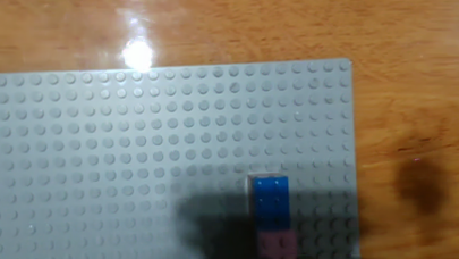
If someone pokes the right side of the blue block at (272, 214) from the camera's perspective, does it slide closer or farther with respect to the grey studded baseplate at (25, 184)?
closer
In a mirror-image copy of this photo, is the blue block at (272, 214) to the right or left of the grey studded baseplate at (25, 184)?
left
